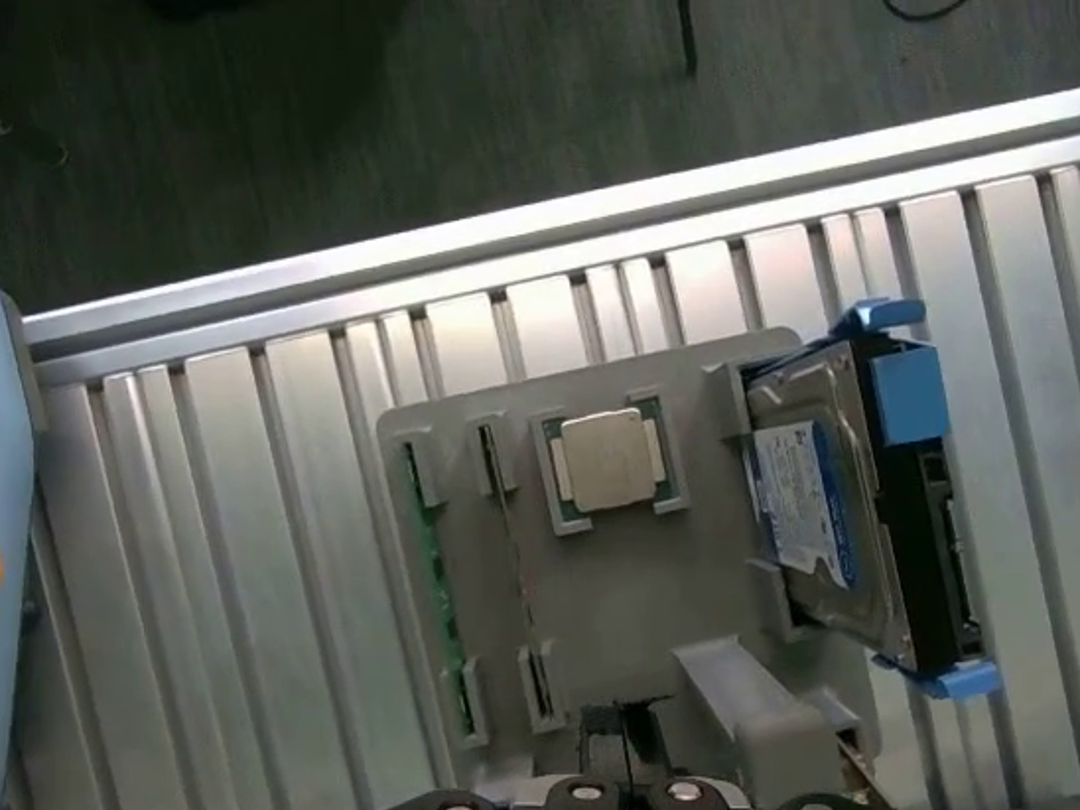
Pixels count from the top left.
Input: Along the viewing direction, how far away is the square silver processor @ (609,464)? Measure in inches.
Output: Estimated at 14.1 inches.
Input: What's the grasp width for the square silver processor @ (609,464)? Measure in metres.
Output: About 0.047 metres across.
